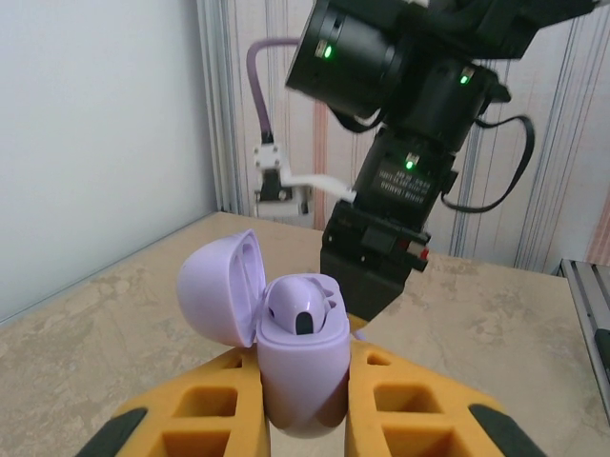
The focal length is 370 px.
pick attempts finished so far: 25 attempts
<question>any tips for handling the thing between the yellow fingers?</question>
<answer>grip it gently and keep it upright so nothing falls out.</answer>
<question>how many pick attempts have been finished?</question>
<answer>25 attempts</answer>
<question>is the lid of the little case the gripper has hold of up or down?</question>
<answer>the lid is up, so the case is open.</answer>
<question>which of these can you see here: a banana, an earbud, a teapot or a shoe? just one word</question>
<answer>earbud</answer>
<question>Could you estimate how far the spot at pixel <274, 303> is from the camera, in cm?</question>
<answer>7.9 cm.</answer>
<question>Along the viewing direction, how far away is the open purple charging case located at <300, 366>, in cm?</question>
<answer>7.0 cm.</answer>
